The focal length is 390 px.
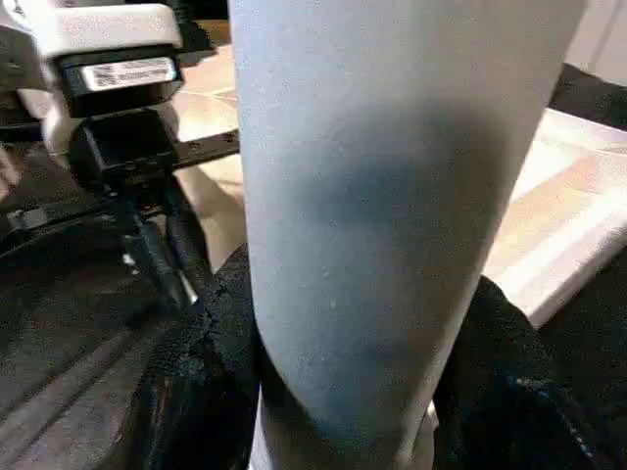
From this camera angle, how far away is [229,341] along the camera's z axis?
6.5cm

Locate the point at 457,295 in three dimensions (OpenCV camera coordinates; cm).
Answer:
(2.3, 0.9, 6.0)

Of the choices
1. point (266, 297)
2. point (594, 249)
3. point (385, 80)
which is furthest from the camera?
point (594, 249)

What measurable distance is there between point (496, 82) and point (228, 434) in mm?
62

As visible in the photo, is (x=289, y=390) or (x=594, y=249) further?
(x=594, y=249)

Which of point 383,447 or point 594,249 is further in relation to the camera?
point 594,249

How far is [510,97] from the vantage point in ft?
0.146

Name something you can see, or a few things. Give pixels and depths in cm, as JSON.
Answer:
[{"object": "tube", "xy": [393, 147], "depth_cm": 4.7}]

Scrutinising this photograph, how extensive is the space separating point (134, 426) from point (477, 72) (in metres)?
0.061

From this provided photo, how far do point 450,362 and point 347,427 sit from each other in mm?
22

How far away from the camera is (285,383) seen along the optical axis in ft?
0.229

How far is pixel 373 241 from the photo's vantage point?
2.10 inches

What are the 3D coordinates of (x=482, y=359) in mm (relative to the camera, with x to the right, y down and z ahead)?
(29, 21, 64)

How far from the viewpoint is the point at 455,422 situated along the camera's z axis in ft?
0.215

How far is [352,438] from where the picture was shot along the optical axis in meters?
0.072

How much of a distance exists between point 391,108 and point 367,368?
41 mm

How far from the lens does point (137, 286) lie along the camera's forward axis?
231 mm

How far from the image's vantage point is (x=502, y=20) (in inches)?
1.55
